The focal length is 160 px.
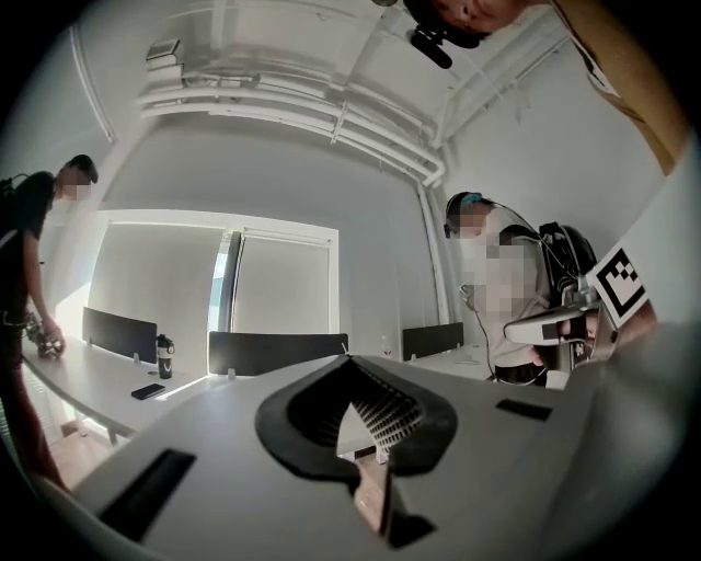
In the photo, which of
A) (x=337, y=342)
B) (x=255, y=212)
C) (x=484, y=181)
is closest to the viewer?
(x=337, y=342)

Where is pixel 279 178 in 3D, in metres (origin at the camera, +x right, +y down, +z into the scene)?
(-0.609, -0.853, 1.243)

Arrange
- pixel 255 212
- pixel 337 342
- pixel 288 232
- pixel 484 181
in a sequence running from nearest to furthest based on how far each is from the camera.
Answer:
1. pixel 337 342
2. pixel 255 212
3. pixel 288 232
4. pixel 484 181

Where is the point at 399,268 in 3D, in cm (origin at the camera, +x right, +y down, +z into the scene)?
(45.6, -6.8, 149.4)

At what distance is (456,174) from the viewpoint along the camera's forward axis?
6.590 ft

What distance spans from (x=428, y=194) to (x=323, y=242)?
5.663ft

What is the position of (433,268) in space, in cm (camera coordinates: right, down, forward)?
(92.8, -8.2, 172.7)

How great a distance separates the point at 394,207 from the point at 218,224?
1.719 metres

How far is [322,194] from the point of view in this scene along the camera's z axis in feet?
4.504

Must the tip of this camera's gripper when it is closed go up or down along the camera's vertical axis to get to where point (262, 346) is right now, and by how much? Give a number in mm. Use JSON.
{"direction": "down", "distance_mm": 333}

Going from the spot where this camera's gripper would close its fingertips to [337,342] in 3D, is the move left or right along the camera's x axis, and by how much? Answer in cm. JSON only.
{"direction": "left", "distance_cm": 8.3}

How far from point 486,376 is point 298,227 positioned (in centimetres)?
154.6

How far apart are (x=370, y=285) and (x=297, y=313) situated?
2.000 ft

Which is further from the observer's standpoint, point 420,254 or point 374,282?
point 420,254

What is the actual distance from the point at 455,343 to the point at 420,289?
0.629m

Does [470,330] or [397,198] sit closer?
[470,330]

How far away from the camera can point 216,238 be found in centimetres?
104.0

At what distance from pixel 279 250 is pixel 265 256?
0.127 m

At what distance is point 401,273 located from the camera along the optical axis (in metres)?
1.495

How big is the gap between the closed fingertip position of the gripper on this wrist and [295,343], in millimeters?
889

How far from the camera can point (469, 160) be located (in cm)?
178.7

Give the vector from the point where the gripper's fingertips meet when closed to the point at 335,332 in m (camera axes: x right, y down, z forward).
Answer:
(-0.110, 0.345, 1.017)

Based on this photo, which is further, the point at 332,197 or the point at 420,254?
the point at 420,254

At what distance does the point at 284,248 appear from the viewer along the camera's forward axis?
129.0 centimetres

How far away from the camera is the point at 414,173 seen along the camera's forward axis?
1.978m

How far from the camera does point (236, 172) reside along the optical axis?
3.570 feet

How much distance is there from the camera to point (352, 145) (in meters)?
1.532
